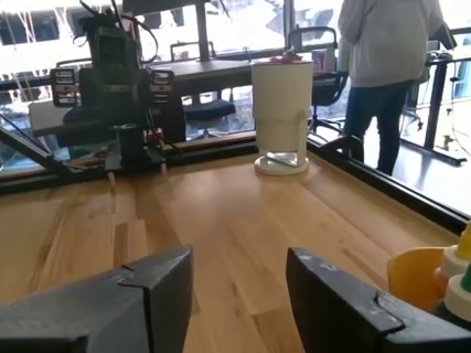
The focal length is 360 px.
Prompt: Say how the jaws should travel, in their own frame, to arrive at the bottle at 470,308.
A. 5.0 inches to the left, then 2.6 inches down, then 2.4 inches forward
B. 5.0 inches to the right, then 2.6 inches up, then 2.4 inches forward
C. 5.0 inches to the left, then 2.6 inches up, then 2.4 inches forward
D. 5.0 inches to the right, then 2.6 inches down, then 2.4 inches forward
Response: D

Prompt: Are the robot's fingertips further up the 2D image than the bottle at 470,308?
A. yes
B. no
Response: A

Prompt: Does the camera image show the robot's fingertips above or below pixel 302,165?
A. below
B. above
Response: A

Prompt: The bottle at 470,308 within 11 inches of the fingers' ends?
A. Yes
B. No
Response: A

